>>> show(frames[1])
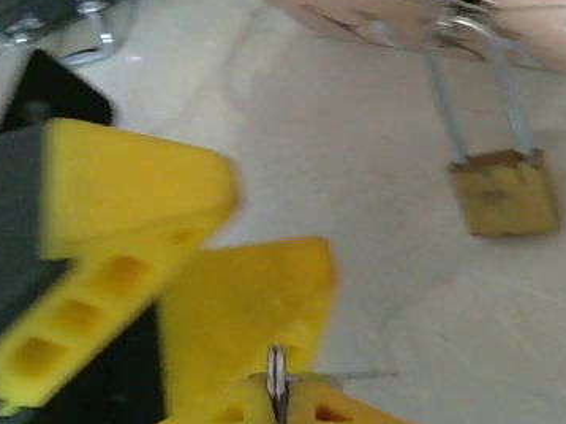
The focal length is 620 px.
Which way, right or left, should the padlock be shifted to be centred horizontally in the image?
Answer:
Left.
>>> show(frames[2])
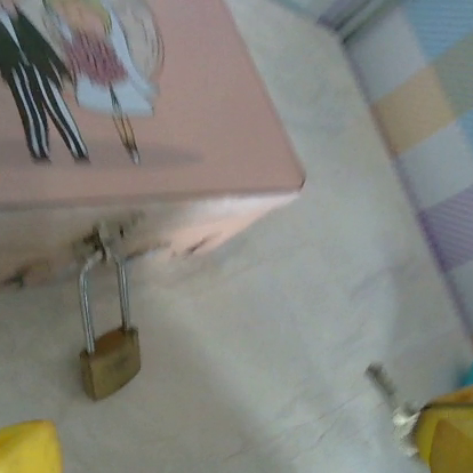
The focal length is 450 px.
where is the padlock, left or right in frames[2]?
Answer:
Left.
